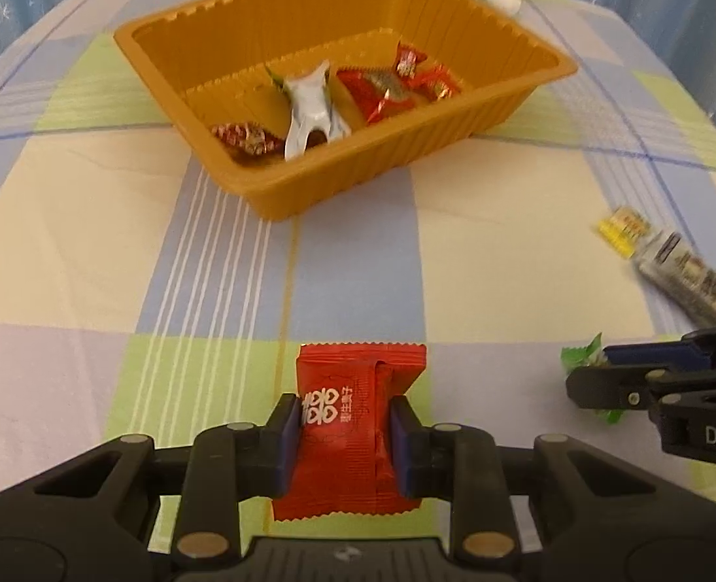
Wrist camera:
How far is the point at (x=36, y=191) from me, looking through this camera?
Looks like 282 millimeters.
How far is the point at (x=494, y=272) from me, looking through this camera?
Looks like 273 millimeters.
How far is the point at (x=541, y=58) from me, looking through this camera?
Looks like 319 millimeters.
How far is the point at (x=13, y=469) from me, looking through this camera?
Looks like 180 millimeters.
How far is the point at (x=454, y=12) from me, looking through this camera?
Looks like 358 millimeters.
